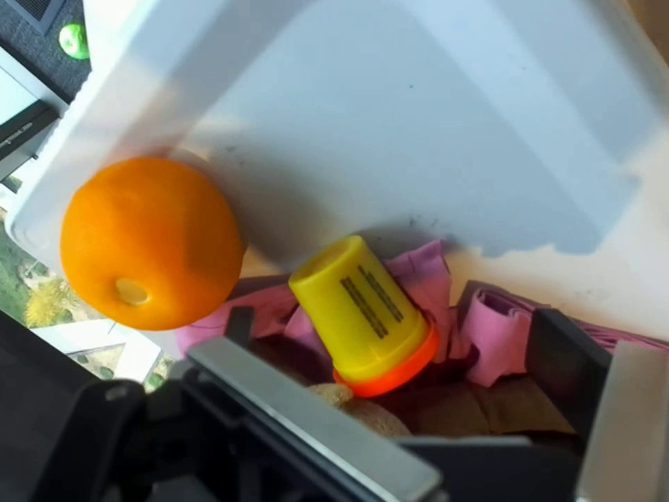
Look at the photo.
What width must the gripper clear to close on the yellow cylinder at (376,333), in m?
Approx. 0.039m.
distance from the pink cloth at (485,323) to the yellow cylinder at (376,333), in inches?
Approx. 2.0in.
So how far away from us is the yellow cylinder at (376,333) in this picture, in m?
Approx. 0.205m.
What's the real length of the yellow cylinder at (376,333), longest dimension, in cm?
Approx. 6.4cm.
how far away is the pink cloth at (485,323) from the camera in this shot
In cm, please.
Approx. 21.8cm.
